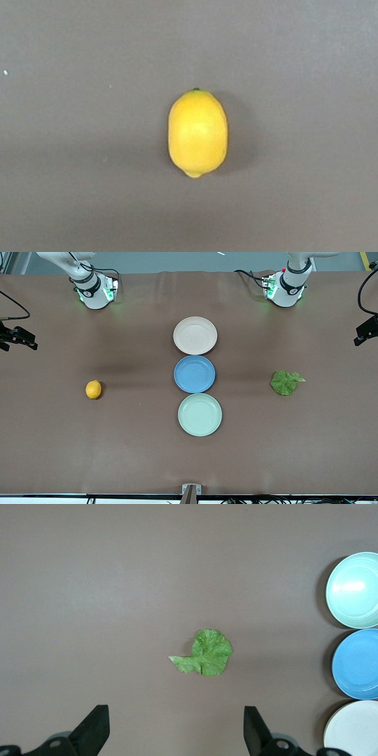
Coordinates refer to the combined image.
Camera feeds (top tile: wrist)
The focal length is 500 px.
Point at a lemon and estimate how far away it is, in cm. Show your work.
Location: (195, 131)
Edges: (198, 89), (198, 177)
Apparent size = 177 - 89 = 88 px
Physical size ≈ 9.1 cm
Depth = focal length * physical size / apparent size = 500 * 9.1 / 88 = 51.7 cm
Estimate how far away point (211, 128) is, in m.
0.49
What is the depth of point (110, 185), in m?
0.56
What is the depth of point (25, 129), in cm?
55.6
